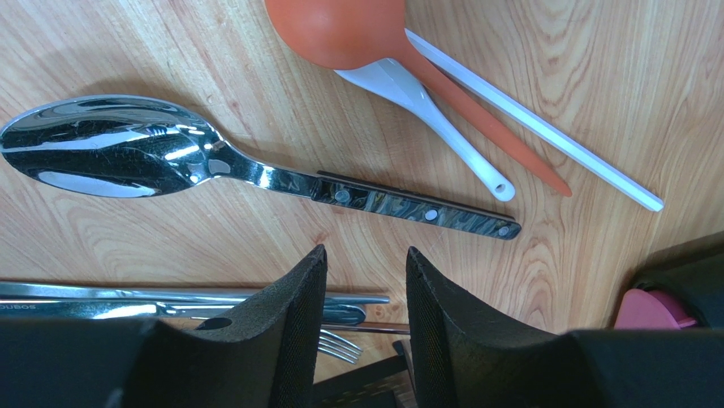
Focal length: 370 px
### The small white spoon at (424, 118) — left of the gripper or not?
no

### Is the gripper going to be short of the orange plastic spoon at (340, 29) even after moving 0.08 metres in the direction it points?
no

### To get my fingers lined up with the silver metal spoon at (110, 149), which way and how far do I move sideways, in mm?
87 left

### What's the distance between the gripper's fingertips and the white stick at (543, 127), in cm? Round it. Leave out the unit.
10

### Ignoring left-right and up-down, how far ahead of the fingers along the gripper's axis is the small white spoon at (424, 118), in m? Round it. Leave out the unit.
0.04

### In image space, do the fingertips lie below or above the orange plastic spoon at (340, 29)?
below

